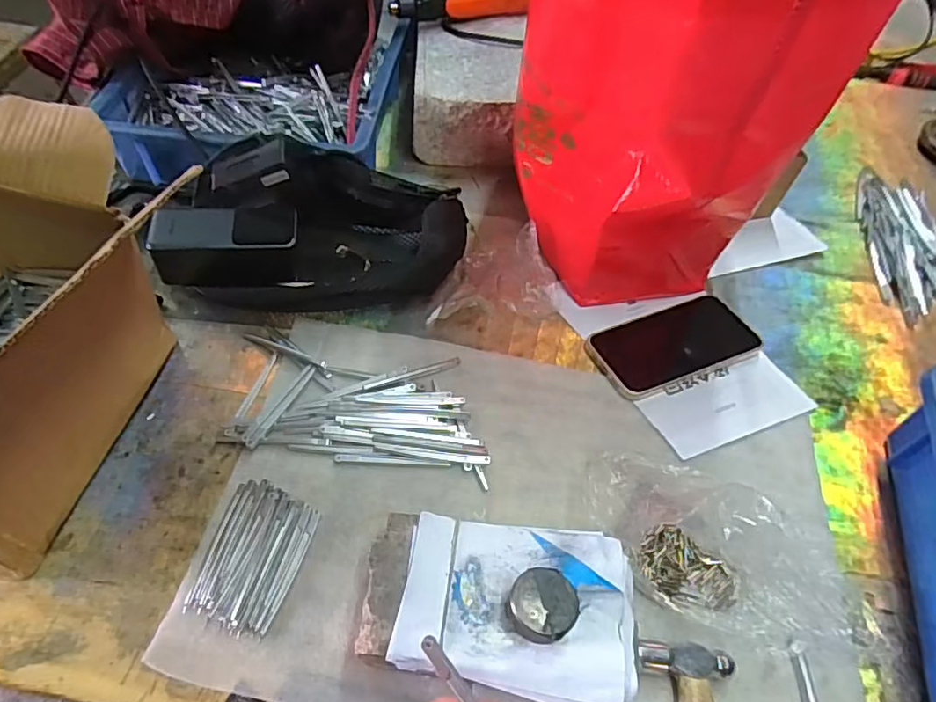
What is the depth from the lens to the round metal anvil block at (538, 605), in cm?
33.2
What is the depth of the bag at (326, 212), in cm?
54.3
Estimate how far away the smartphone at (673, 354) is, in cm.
51.6
